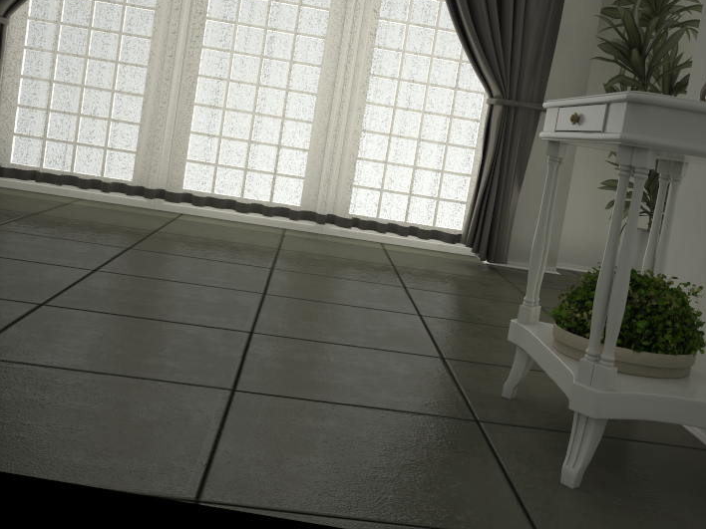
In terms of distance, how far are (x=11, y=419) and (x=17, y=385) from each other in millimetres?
211

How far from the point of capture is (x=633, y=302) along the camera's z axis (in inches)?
76.2

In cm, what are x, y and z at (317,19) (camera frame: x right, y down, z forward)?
(-20, -138, 490)

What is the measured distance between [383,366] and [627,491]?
2.84 feet

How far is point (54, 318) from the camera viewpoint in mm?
2505

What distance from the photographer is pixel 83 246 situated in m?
3.70

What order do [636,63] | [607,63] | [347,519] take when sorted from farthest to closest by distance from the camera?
[607,63], [636,63], [347,519]

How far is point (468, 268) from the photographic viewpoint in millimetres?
4825

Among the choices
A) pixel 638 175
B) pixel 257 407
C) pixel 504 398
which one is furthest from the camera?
pixel 504 398

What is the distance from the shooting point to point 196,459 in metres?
1.66

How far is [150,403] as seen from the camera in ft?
6.32

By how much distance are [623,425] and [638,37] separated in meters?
2.91

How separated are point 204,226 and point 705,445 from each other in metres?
3.25

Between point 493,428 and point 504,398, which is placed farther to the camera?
point 504,398

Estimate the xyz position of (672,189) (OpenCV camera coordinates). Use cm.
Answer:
(85, -20, 229)

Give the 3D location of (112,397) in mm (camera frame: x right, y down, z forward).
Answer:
(-513, 284, 1929)

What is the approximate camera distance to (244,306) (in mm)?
3024

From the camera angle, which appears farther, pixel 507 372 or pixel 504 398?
pixel 507 372

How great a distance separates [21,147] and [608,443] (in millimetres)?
3858

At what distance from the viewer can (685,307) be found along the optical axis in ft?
6.62

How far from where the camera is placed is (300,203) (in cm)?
498

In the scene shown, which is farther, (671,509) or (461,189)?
(461,189)

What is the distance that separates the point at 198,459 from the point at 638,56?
365 cm
